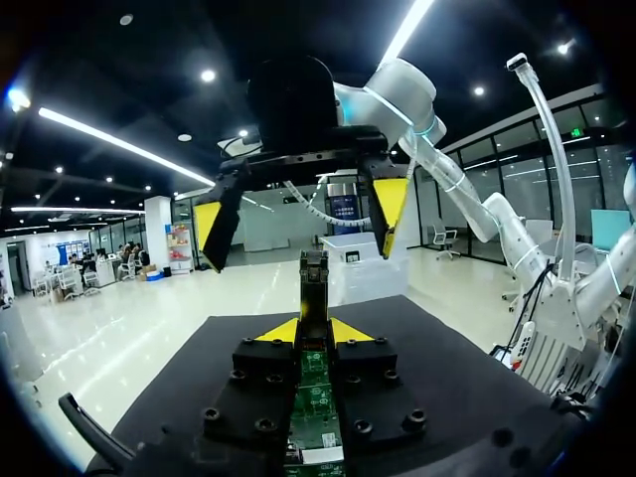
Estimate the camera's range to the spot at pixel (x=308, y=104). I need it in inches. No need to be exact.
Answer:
6 in.
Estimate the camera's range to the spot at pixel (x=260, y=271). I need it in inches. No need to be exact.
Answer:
188 in.
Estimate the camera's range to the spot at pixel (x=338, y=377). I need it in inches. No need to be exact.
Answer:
3 in.
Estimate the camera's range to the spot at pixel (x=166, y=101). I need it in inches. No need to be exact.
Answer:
64 in.
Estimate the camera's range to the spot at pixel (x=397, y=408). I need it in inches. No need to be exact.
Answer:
2 in.
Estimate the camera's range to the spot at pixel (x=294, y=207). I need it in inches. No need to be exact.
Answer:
220 in.
